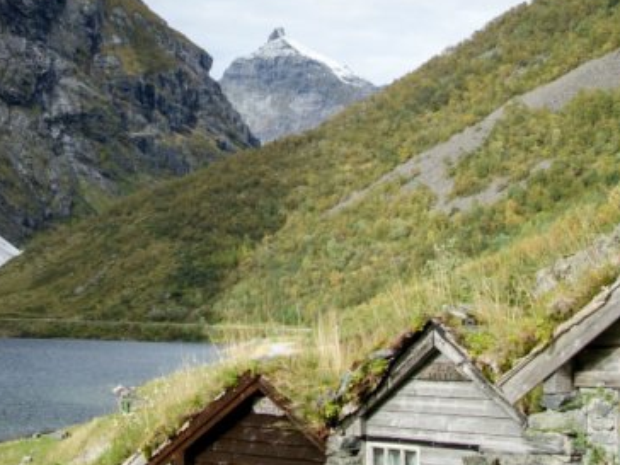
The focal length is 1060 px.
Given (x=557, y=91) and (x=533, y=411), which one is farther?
(x=557, y=91)

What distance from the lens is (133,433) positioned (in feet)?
75.5

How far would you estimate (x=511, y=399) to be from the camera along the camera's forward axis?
14.9 meters

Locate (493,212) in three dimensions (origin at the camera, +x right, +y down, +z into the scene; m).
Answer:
(9.08, -1.02, 54.71)

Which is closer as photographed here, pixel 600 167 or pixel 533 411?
pixel 533 411

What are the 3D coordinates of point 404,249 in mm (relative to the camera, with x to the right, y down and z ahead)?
(4997, 945, 58456)

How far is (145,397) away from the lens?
25.4 m

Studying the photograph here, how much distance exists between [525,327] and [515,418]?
1.42 meters

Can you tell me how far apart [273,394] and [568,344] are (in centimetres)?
700

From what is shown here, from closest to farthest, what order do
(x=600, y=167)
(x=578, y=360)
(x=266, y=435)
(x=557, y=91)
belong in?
(x=578, y=360) < (x=266, y=435) < (x=600, y=167) < (x=557, y=91)

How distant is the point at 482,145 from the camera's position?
214 ft

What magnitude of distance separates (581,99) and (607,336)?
48.8 meters

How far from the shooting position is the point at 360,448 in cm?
1805

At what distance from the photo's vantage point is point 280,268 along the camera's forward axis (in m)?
79.1

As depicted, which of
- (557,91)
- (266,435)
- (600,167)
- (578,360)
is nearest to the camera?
(578,360)

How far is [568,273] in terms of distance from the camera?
16.7 meters

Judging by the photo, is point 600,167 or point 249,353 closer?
point 249,353

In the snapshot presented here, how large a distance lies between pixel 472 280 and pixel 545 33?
64761 millimetres

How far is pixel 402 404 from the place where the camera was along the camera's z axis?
687 inches

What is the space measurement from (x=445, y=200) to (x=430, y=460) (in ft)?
148

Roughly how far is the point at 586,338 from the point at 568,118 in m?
47.6

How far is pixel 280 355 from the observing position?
20.9 meters

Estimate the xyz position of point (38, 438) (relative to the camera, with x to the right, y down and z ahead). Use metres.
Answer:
(-18.34, 13.89, 69.39)
